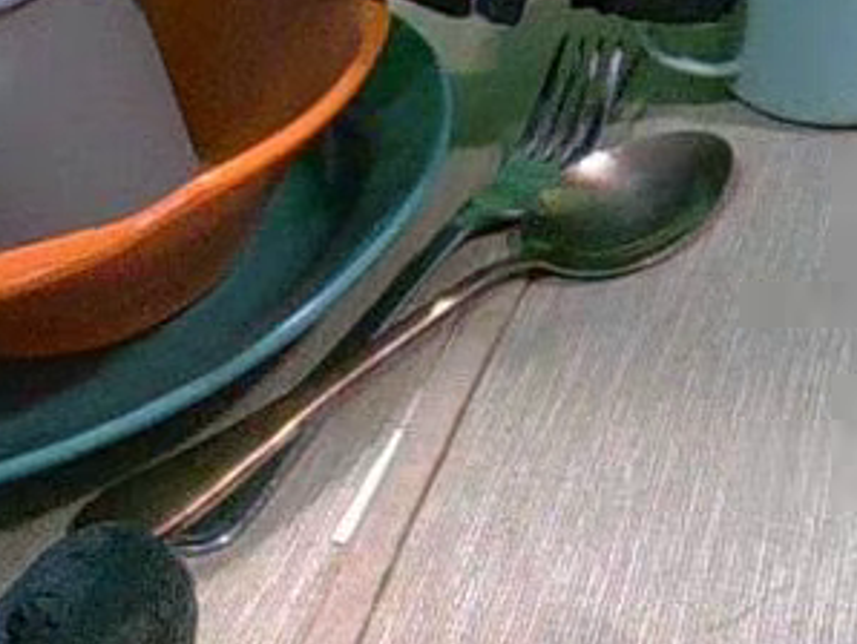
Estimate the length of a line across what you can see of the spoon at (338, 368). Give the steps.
Actual size ≈ 18.8 cm
Edge pixels: (77, 515), (729, 149)
Size in the image = √((729 − 77)² + (515 − 149)²) = 748 px
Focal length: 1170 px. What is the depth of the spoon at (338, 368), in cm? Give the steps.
Distance = focal length × actual size ÷ size in the image = 1170 × 18.8 ÷ 748 = 29.4 cm
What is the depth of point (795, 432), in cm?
23.7
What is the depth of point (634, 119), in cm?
33.5
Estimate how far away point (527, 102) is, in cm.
34.8
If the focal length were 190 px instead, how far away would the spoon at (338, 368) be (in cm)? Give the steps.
Distance = focal length × actual size ÷ size in the image = 190 × 18.8 ÷ 748 = 4.8 cm
